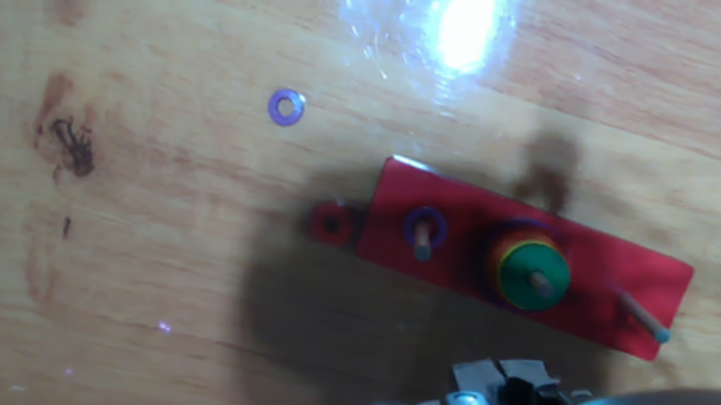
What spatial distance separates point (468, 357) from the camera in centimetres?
42.1

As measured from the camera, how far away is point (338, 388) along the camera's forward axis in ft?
1.40

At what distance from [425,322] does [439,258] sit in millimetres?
41

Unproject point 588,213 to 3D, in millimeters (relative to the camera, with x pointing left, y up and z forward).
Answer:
(-128, -6, 404)

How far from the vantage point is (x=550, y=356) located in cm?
41.8

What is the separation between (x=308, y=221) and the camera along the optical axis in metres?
0.41

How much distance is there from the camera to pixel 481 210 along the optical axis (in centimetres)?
40.2

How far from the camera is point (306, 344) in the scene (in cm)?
42.5

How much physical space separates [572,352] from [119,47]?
30.8 centimetres

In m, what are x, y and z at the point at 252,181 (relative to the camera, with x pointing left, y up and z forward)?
(0.061, 0.012, 0.411)

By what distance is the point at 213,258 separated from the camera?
420 mm

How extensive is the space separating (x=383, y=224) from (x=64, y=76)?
0.20 metres

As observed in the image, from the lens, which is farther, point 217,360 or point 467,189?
point 217,360

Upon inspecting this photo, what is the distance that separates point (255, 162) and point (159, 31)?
3.45 inches

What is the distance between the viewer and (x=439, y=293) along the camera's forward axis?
41.5 centimetres

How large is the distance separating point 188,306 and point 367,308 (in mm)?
105

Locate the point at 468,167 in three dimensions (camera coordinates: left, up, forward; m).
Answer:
(-0.060, 0.020, 0.404)

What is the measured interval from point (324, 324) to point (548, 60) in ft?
0.64

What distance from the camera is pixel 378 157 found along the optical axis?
405mm

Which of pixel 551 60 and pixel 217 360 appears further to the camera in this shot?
pixel 217 360
